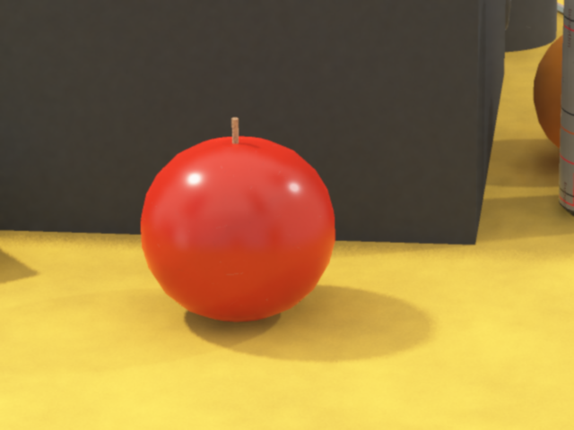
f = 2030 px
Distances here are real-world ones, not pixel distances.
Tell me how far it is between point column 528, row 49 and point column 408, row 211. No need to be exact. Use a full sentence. Between point column 528, row 49 and point column 408, row 211, the distance is 361 millimeters.
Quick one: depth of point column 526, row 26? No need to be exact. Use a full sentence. The range from the camera to point column 526, row 26 is 1235 millimeters.
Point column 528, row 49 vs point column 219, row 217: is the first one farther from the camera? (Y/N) Y
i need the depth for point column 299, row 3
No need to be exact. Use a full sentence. Measured from the camera, point column 299, row 3 is 882 millimeters away.
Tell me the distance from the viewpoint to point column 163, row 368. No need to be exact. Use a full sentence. The photo places point column 163, row 368 at a depth of 780 millimeters.
